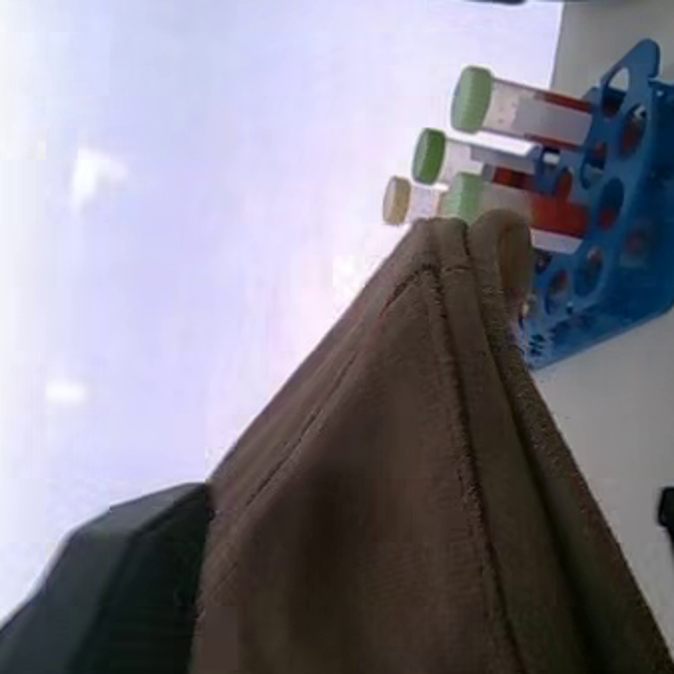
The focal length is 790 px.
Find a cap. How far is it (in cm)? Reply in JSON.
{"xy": [473, 92], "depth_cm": 43.0}
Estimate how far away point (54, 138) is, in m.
0.655
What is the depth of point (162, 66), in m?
0.661
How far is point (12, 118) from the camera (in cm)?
64.4
